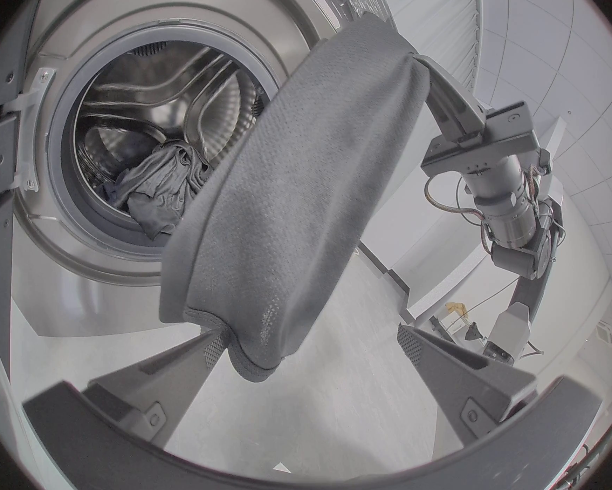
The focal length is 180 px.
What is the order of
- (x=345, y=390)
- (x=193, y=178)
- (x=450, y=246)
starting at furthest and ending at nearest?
(x=450, y=246) > (x=345, y=390) > (x=193, y=178)

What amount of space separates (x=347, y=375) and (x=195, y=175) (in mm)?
926

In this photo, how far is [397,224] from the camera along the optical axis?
7.191ft

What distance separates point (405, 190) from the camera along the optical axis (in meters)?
2.109

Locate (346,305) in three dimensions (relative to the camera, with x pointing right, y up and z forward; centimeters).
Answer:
(26.9, -40.4, 116.0)

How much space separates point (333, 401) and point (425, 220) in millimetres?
2227

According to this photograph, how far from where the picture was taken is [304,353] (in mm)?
668

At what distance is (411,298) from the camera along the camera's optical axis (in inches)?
68.82

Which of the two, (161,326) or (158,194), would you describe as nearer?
(158,194)

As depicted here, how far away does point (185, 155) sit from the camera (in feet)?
1.076

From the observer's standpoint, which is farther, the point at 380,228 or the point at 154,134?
the point at 380,228

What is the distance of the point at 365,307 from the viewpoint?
51.11 inches

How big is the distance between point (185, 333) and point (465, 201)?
276.8cm

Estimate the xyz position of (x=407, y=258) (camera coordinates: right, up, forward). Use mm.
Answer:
(1368, -197, 2251)

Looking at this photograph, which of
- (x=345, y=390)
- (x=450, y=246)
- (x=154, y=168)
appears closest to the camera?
(x=154, y=168)

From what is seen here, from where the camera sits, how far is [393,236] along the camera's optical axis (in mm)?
2229

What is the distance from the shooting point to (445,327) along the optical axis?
1.800m

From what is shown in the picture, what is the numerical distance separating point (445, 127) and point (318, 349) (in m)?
0.835

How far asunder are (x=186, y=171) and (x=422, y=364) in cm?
46.1

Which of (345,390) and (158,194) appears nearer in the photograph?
(158,194)

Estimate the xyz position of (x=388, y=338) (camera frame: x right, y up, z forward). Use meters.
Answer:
(0.593, -0.683, 1.156)

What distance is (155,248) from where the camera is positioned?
245 millimetres

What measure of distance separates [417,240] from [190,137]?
8.053 ft
